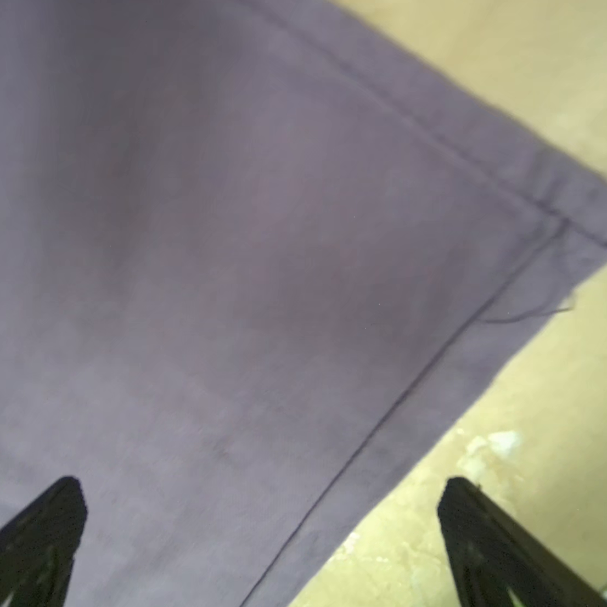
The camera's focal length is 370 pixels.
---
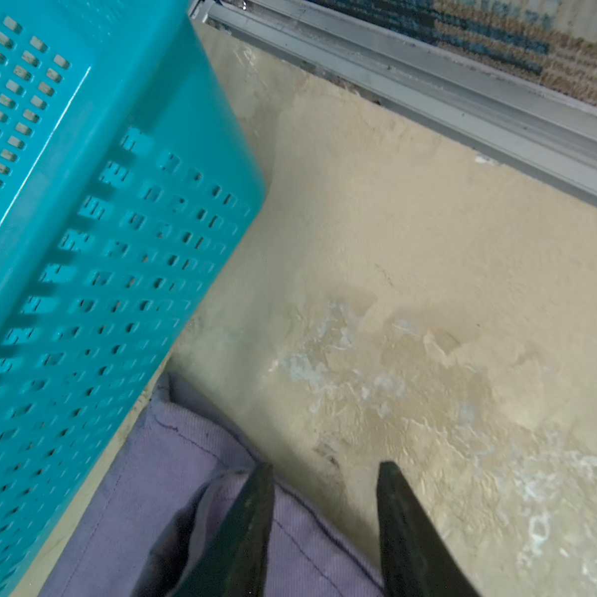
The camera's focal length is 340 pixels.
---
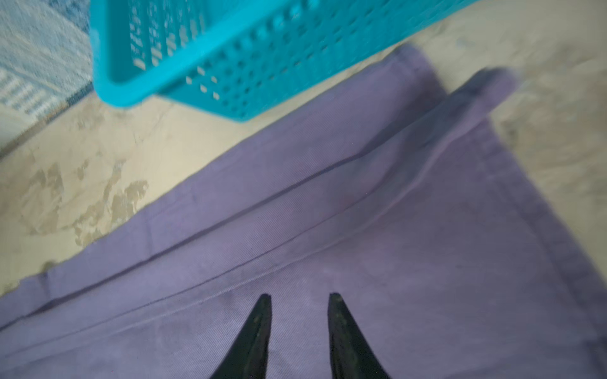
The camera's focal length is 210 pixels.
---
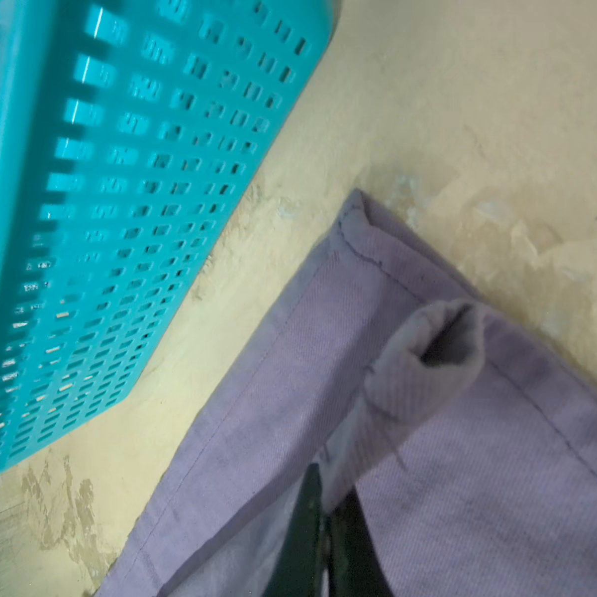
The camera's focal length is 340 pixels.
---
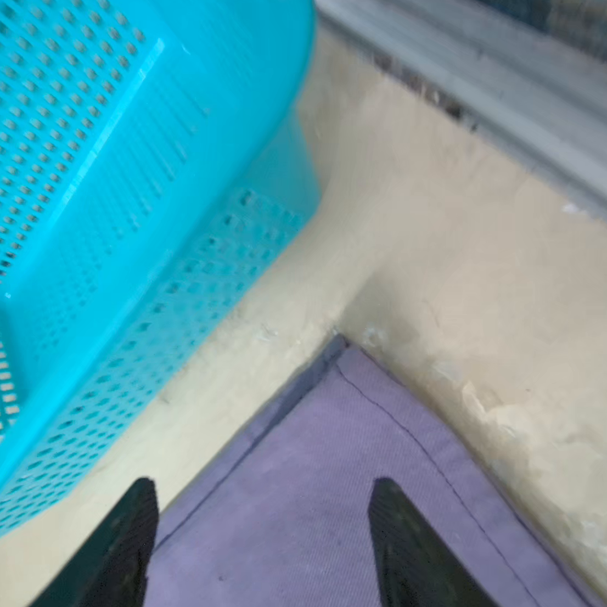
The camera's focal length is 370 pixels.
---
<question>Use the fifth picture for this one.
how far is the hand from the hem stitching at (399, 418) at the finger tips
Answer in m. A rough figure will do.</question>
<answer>0.09 m</answer>
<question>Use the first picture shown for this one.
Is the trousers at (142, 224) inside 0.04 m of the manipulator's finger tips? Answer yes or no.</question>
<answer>no</answer>
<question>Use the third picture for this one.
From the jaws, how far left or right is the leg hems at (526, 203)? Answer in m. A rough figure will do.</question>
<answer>right 0.15 m</answer>
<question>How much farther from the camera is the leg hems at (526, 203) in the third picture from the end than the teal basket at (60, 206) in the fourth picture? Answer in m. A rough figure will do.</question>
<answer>0.04 m</answer>
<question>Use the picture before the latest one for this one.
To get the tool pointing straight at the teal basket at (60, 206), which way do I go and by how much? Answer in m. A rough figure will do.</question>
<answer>left 0.08 m, up 0.06 m</answer>
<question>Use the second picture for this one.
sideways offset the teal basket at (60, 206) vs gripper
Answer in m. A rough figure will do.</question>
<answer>left 0.06 m</answer>
